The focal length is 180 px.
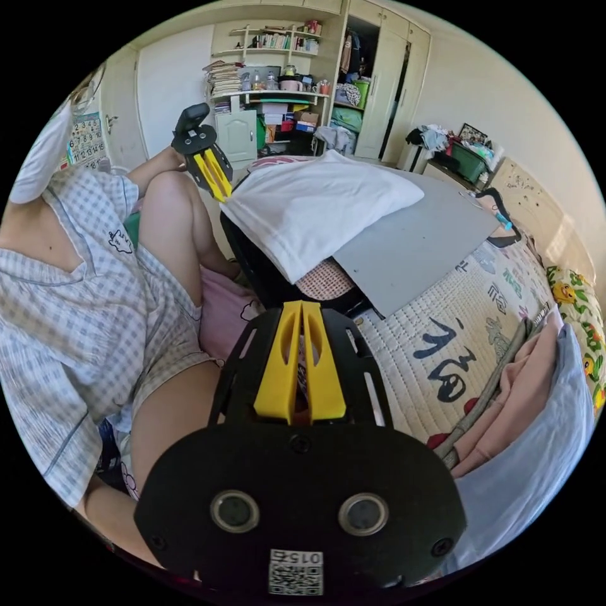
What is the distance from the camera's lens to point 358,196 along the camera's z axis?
10.17 inches

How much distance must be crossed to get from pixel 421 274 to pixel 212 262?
63.2 centimetres

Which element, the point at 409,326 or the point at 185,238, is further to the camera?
the point at 185,238

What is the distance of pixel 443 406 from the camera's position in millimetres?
139

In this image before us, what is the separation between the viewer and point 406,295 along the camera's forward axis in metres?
0.200

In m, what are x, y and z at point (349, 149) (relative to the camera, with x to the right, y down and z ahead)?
(0.632, -2.112, 1.801)

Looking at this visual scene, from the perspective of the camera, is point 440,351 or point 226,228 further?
point 226,228

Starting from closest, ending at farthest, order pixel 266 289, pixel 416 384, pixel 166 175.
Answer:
pixel 416 384
pixel 266 289
pixel 166 175

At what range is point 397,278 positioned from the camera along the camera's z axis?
0.210 meters

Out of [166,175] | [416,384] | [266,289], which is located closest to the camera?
[416,384]

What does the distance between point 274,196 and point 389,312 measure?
0.261 metres

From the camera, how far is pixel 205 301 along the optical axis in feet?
1.772

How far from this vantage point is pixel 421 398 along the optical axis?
149mm

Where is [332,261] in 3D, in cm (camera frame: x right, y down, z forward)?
(3.9, -6.1, 23.0)

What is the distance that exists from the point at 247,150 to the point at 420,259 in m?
2.209

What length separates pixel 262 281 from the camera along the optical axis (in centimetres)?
22.5

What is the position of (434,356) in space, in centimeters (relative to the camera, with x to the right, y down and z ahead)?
(15.1, 5.7, 16.6)

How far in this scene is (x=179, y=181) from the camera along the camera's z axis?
34.5cm

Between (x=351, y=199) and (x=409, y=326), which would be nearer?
(x=409, y=326)

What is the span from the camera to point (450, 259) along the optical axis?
0.820 feet

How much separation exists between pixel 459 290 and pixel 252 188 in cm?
41.7

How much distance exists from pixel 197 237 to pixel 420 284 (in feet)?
1.934

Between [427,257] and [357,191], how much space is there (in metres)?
0.162
